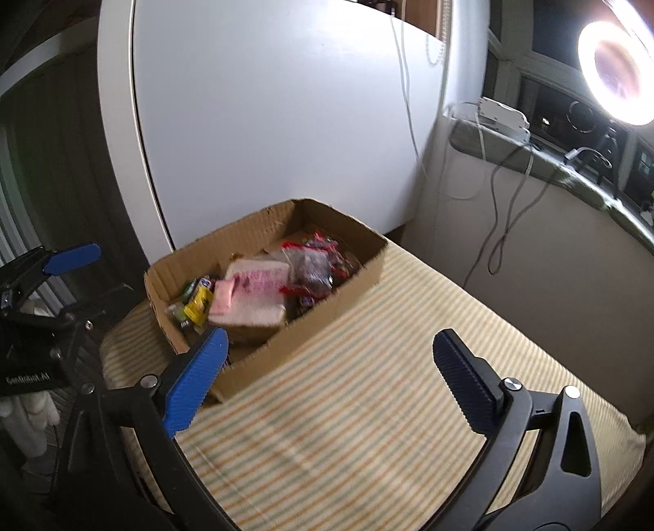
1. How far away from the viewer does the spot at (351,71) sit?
0.315 m
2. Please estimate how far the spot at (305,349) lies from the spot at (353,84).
0.388 m
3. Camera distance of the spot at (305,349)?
0.251 m
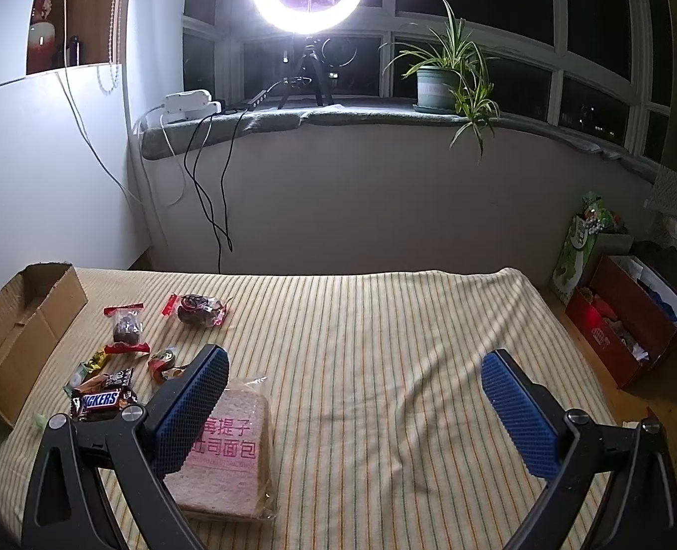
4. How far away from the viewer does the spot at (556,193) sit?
0.619 m
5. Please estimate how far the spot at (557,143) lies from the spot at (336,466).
0.781 m
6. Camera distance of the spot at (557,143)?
0.549 m
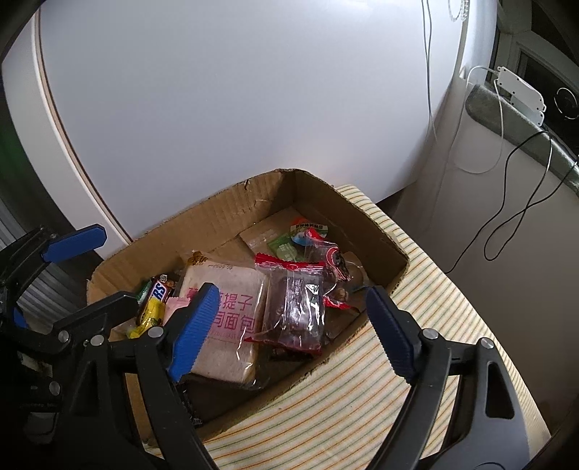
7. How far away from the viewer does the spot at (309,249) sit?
0.206 m
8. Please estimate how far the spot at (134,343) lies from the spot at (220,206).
0.173 m
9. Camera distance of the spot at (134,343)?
0.060 m
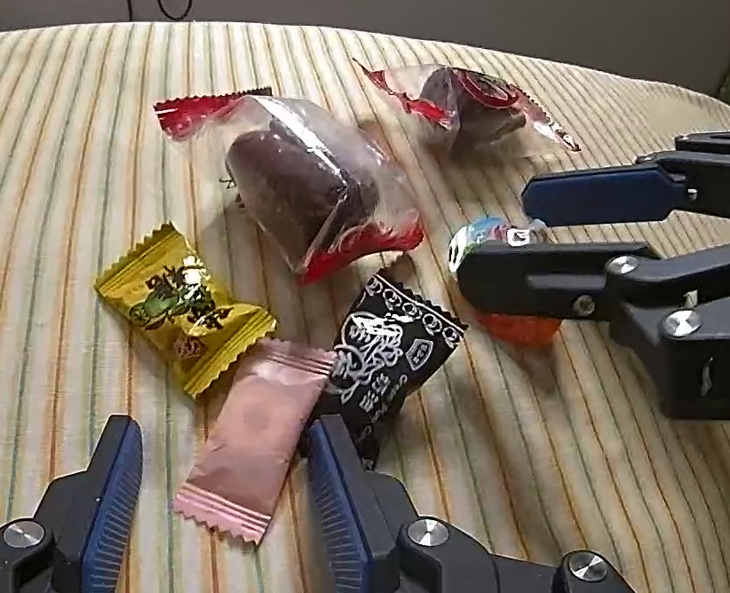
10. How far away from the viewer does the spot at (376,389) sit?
0.131 m
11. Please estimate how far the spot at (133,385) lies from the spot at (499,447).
0.096 m
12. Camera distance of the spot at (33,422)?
0.108 m
